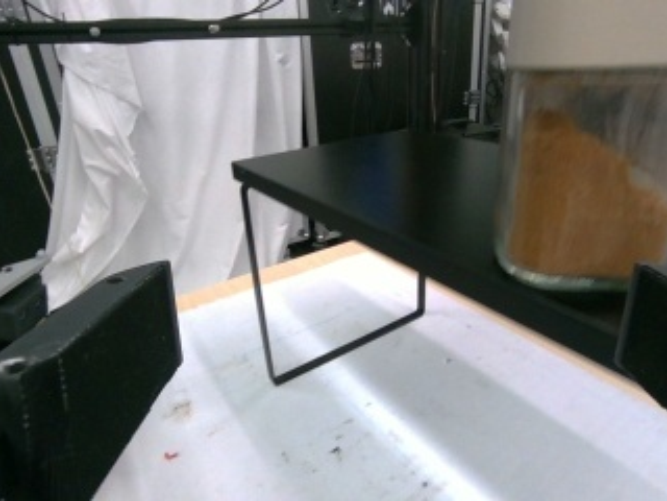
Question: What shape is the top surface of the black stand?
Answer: It is a flat rectangle.

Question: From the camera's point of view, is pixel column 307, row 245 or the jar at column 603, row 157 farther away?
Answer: Pixel column 307, row 245.

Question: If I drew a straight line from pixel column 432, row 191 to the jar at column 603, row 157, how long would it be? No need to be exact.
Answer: Roughly 6 in.

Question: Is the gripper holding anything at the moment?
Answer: No, there is nothing held between its two fingers.

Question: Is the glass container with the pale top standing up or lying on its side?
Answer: It is standing upright.

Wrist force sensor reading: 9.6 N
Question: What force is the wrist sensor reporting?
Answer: 9.6 N

